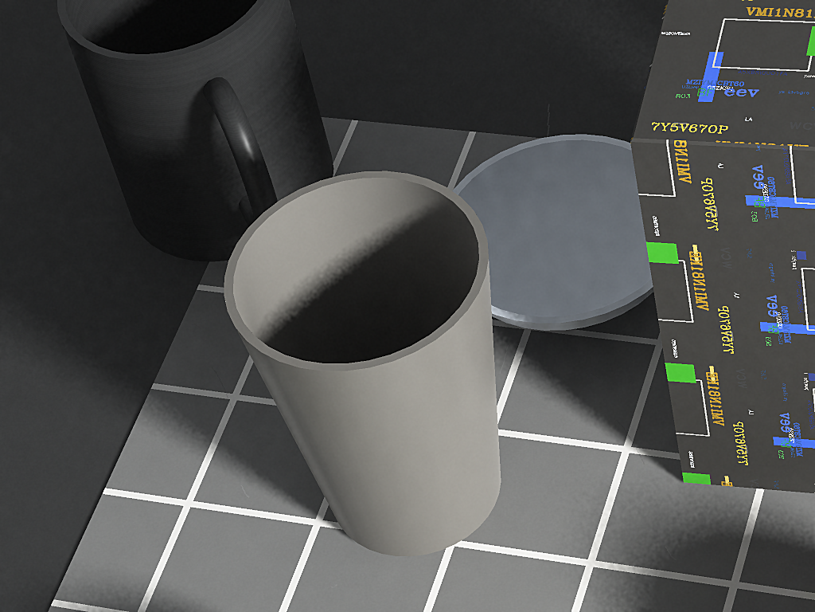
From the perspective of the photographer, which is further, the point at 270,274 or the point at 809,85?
the point at 270,274

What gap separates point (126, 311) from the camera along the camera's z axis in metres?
1.010

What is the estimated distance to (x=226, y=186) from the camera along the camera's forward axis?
0.989 m

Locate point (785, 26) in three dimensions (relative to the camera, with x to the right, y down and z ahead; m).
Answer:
(0.114, -0.084, 0.809)

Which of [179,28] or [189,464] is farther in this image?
[179,28]

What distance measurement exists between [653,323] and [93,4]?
0.239 meters

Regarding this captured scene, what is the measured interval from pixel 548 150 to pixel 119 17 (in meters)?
0.170

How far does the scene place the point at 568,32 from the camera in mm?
1071

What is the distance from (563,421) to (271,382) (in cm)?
13.3

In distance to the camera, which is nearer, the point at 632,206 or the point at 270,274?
the point at 270,274

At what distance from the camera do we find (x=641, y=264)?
97.3 centimetres

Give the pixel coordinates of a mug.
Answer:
(199, 112)

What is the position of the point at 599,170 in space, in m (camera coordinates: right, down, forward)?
(0.071, -0.050, 0.995)

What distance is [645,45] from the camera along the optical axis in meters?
1.058

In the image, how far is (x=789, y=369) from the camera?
851 millimetres

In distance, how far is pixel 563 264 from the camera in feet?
3.217

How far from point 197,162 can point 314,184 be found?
0.115 m

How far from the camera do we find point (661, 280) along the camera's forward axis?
2.734ft
